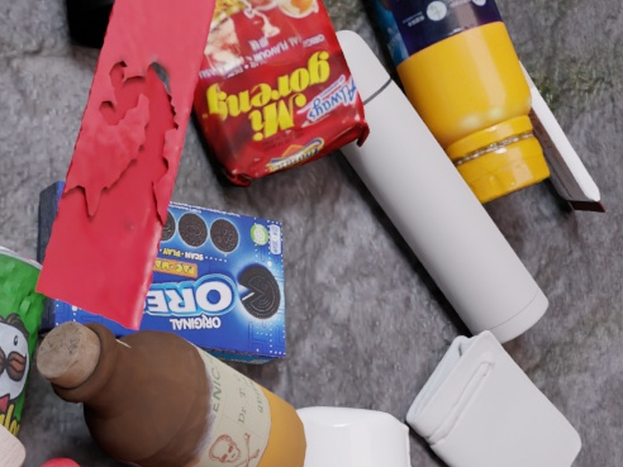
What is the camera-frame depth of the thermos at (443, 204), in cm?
74.7
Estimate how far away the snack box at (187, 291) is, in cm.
64.2
